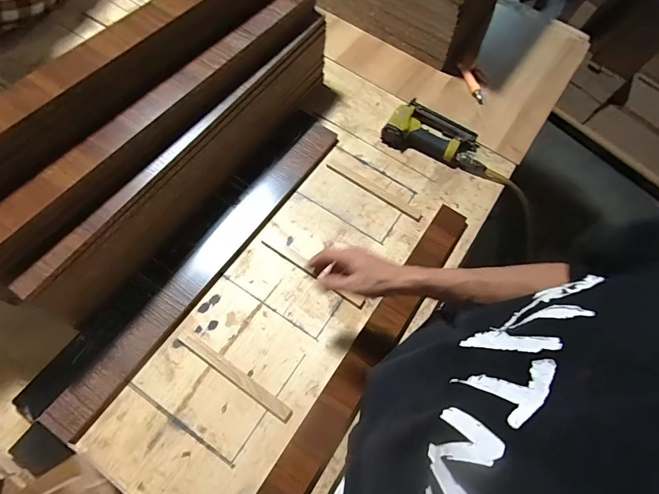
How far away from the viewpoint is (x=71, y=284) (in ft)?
1.991

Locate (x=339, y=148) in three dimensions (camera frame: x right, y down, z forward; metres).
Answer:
(0.024, -0.228, 0.885)

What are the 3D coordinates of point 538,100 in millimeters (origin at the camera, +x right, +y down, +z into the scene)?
(575, -402, 1050)

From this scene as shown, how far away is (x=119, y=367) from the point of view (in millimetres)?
632

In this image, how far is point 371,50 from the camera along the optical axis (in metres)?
1.059

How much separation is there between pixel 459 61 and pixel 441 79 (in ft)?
0.207

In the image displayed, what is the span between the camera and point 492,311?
47.5cm

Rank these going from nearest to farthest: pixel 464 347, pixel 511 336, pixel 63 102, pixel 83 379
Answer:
1. pixel 511 336
2. pixel 464 347
3. pixel 63 102
4. pixel 83 379

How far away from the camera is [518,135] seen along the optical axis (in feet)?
3.170

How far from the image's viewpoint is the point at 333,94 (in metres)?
0.960

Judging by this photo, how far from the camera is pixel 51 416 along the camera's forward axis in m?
0.596

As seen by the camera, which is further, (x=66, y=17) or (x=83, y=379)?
(x=66, y=17)

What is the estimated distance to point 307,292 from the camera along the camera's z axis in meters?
0.731

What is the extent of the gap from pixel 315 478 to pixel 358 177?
0.584m

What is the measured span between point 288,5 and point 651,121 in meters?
2.017

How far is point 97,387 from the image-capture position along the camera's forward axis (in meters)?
0.619

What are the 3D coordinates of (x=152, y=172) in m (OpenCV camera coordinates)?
(-0.287, -0.121, 0.619)

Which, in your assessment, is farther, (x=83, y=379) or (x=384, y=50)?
(x=384, y=50)

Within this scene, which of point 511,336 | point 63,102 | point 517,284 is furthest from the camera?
point 63,102

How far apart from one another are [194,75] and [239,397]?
21.83 inches

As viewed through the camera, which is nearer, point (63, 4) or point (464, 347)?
point (464, 347)

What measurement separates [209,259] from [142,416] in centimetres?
28.5

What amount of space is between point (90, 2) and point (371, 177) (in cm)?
90.2
